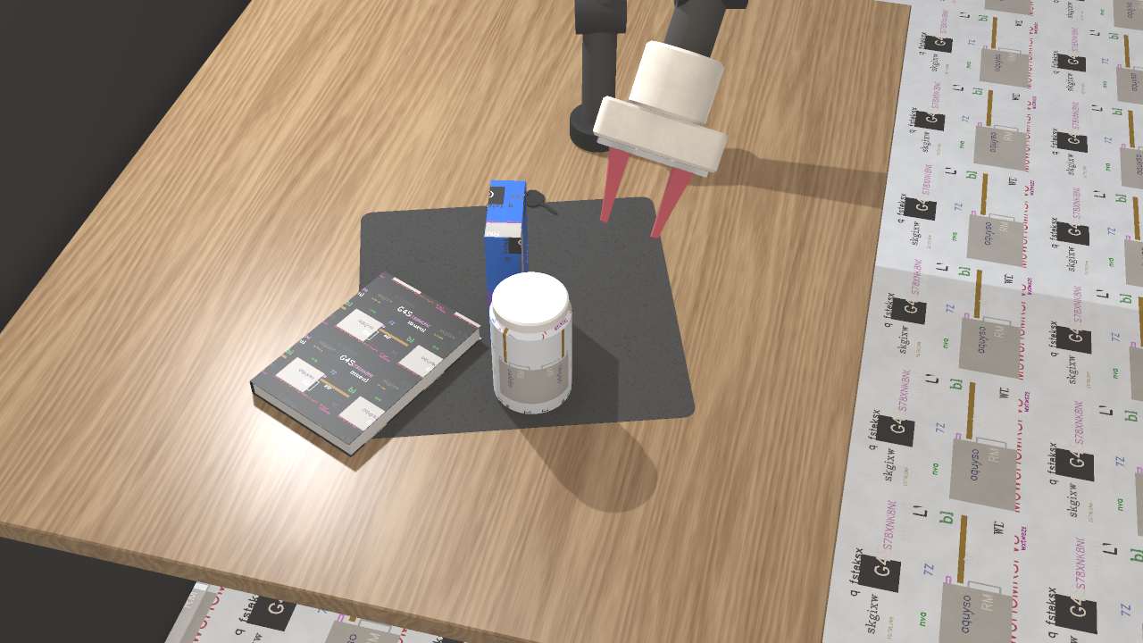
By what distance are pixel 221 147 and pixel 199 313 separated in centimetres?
31.1

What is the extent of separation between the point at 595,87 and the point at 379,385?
0.514 m

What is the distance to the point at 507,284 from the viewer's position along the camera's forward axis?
1.432 metres

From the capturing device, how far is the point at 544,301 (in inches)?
55.69

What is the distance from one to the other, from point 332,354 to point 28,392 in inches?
13.39

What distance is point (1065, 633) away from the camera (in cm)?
223.2

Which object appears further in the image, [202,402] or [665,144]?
[202,402]

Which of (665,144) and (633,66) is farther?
(633,66)

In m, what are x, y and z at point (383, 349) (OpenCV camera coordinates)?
(-0.212, 0.032, 1.531)

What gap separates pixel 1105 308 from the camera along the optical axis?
275.7 cm

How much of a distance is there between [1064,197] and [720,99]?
4.625 feet

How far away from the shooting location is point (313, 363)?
1.516 metres

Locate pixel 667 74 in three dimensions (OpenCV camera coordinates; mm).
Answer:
(84, -217, 1192)

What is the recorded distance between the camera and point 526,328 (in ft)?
4.575

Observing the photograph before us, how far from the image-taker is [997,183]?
3030 millimetres

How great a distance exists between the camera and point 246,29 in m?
2.013

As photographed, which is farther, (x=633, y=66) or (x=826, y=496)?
(x=633, y=66)
